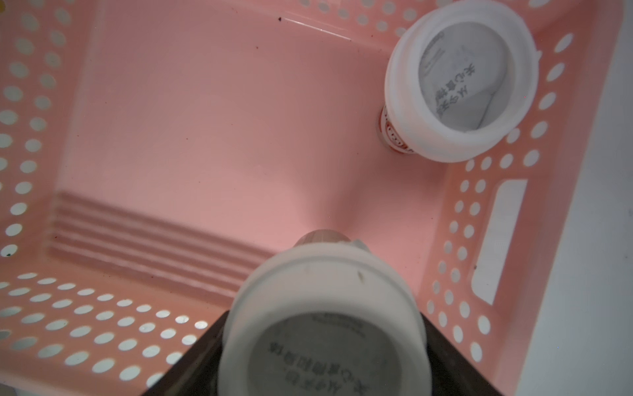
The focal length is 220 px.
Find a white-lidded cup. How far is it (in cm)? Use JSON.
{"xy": [462, 77], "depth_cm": 11.5}
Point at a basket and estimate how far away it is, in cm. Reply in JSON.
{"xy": [190, 142], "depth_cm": 18.4}
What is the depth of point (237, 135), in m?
0.185
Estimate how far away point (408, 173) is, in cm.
18.7
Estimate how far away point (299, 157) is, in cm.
18.6
